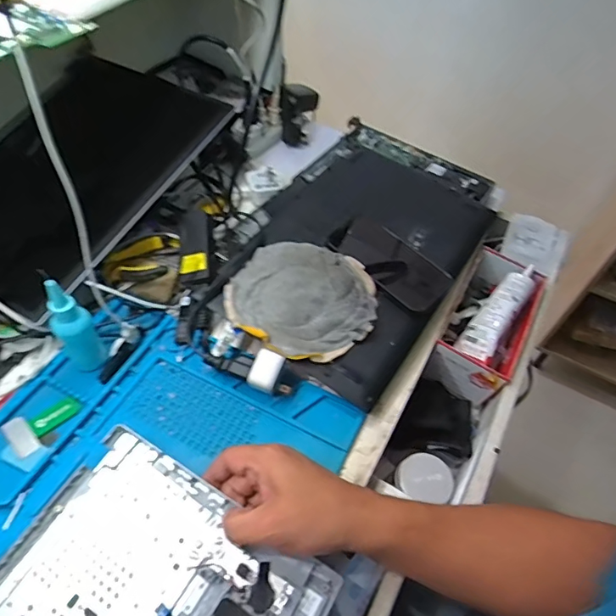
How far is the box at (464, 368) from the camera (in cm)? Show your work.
Edge pixels: (519, 265), (453, 394)
True size ≈ 18.6 cm
Size in pixels = √((519 − 453)² + (394 − 265)²) = 145 px
Focal length ≈ 480 px
Distance = focal length × true size / size in pixels = 480 × 18.6 / 145 = 61.6 cm
